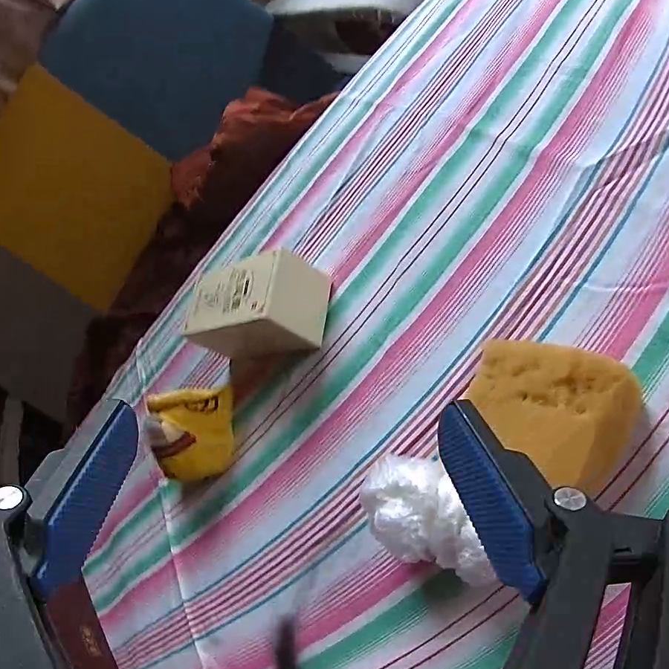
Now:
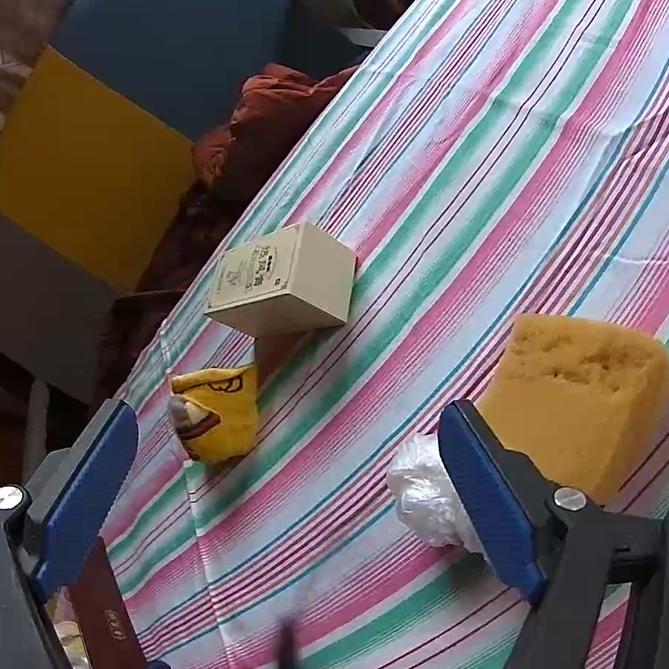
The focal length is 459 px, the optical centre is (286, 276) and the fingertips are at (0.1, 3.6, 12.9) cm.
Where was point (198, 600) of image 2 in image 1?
[174, 617]
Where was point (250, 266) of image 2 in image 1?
[228, 289]
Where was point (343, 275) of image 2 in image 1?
[318, 300]
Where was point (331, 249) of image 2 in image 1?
[307, 274]
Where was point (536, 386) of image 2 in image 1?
[505, 408]
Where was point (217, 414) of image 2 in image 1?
[192, 434]
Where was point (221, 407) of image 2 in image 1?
[197, 427]
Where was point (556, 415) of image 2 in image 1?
[525, 435]
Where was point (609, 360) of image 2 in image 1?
[576, 383]
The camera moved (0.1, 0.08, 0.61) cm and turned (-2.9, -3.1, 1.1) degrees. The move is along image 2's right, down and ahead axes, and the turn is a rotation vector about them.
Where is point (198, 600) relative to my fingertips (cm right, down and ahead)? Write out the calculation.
Same point in image 1: (174, 617)
Lens distortion: too large to triangulate
Depth by eye ≈ 26.0 cm
Right of the camera ≈ -6.2 cm
Down from the camera ≈ 22.9 cm
From the fingertips = (right, down, depth) - fingertips = (-6.2, 22.9, 26.0) - (0.1, 3.6, 12.9) = (-6.3, 19.3, 13.1) cm
If I closed now, would that point be between the fingertips? no
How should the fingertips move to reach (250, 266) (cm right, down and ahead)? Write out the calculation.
Same point in image 1: (228, 289)
Lens distortion: small
Corrected for the turn = (228, 289) rotated by (2.9, 3.1, -1.1) degrees = (253, 267)
Disparity in x = 253 - 250 = 3 px, too small to triangulate
Depth by eye ≈ 31.1 cm
Right of the camera = (x - centre x) * depth / focal length = (250 - 286) * 31.1 / 459 = -2.4 cm
Down from the camera = (y - centre y) * depth / focal length = (266 - 276) * 31.1 / 459 = -0.7 cm
From the fingertips = (right, down, depth) - fingertips = (-2.4, -0.7, 31.1) - (0.1, 3.6, 12.9) = (-2.5, -4.3, 18.2) cm
If I closed now, would that point be between the fingertips? no
